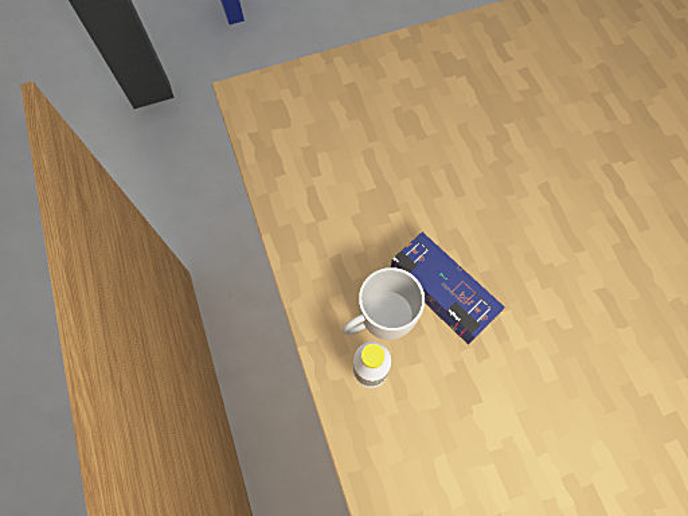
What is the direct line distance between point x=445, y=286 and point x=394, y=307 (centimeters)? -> 8.7
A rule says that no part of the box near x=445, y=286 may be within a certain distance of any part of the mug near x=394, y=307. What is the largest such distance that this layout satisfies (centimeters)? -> 0.9
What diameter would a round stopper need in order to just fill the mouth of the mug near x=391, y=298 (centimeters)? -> 8.4
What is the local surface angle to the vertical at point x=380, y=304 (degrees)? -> 90
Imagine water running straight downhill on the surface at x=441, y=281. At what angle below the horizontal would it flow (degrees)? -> 0
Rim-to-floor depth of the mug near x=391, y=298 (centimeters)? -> 8.1
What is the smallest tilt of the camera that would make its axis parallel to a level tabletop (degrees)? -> 68
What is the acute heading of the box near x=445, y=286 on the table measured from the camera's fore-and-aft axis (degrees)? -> 41
